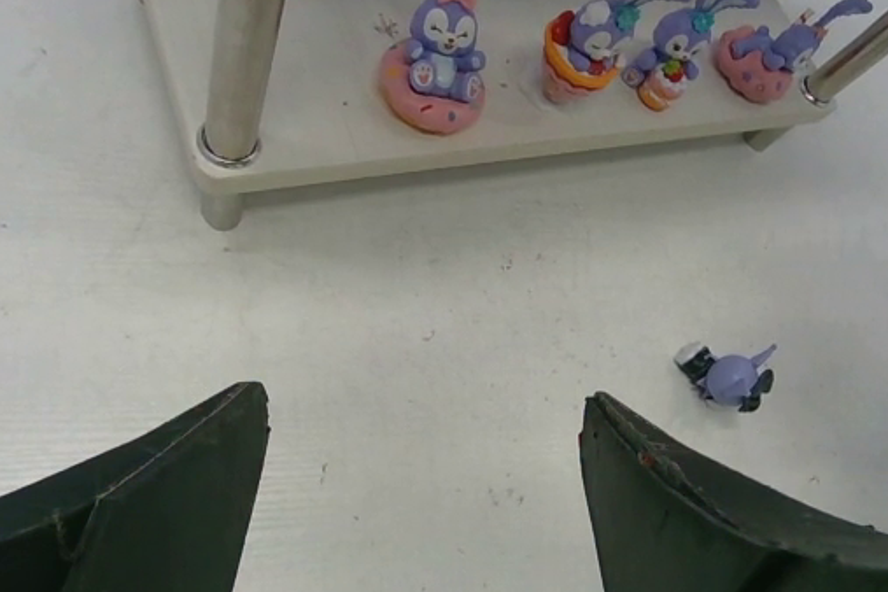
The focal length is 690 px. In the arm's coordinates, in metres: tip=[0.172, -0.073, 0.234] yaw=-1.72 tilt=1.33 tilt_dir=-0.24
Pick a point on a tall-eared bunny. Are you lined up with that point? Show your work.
Tall-eared bunny: pixel (438, 37)
Going straight down, the gripper lands at: (276, 533)
Offset right in the image: about 0.043 m
Offset up in the image: about 0.241 m
Image right, in the arm's axes = (cos(yaw), sin(yaw)) = (cos(-1.72), sin(-1.72)) = (-0.149, -0.989)
Image up, in the arm's axes = (-sin(yaw), cos(yaw)) = (0.989, -0.149)
Move = offset right * image right + offset up * image up = 0.043 * (-0.149, -0.989) + 0.241 * (0.989, -0.149) = (0.232, -0.078) m
New position = tip + move = (0.172, -0.073) + (0.232, -0.078) = (0.404, -0.151) m
Length of the move = sqrt(0.232^2 + (-0.078)^2) = 0.245 m
Lined up (within 0.02 m)? 0.245 >= 0.02, so no
